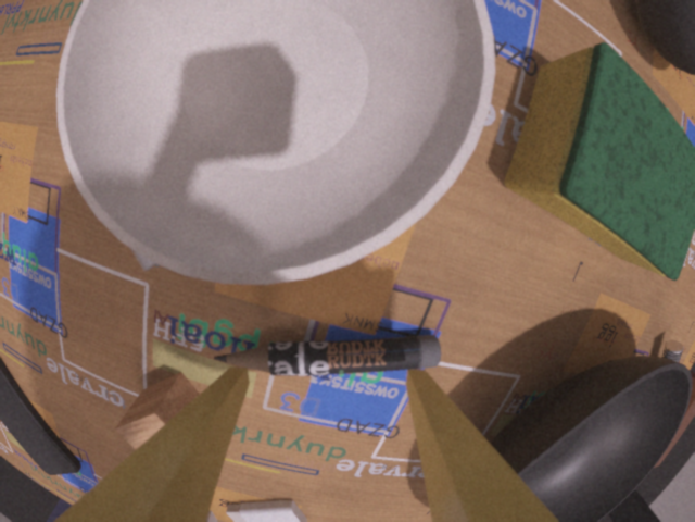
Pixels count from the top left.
- ok so the sponge at column 608, row 160 and the plug at column 266, row 511, which one is further away from the camera in this shot
= plug
- ok so the point at column 399, row 215 and the bowl at column 269, row 125, which one is further away from the camera in this shot
= bowl at column 269, row 125
- ok so the point at column 164, row 28 and the cube at column 155, row 408, which one is further away from the camera in this shot
= cube at column 155, row 408
- ok so the phone at column 33, row 429 and the point at column 191, row 81, which one is further away from the camera in this shot
= phone at column 33, row 429
- Camera distance of the point at column 413, row 473, in centimetres?
= 15.3
- Between the point at column 400, row 78 and the point at column 530, row 413, which is at greater depth?
= point at column 530, row 413
- depth from camera for the marker at column 340, row 356
(Unit: centimetres)
= 11.5
- Say whether the point at column 292, row 157 is located less than 4.9 cm from the camera that shot this. Reply YES or NO.
= NO
